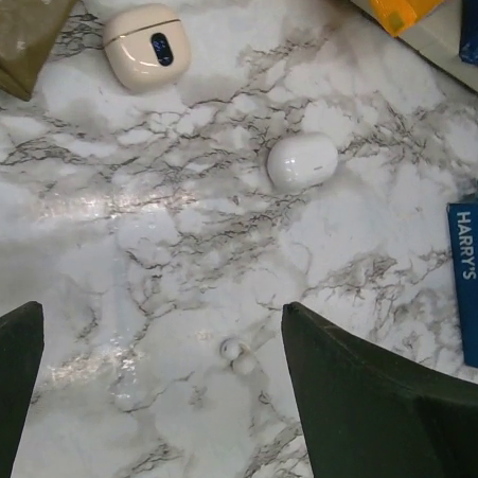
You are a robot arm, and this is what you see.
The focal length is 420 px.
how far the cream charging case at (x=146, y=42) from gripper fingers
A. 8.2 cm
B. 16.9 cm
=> B
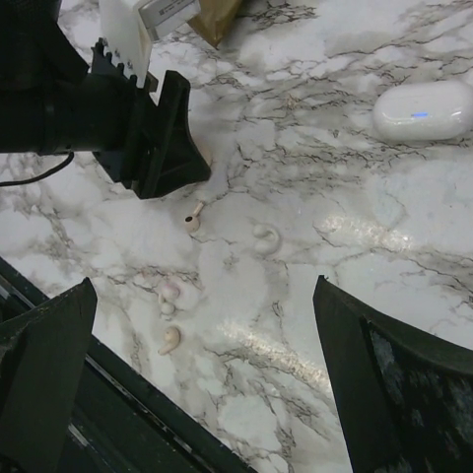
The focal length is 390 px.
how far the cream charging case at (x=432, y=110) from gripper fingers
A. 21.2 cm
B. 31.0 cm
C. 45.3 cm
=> A
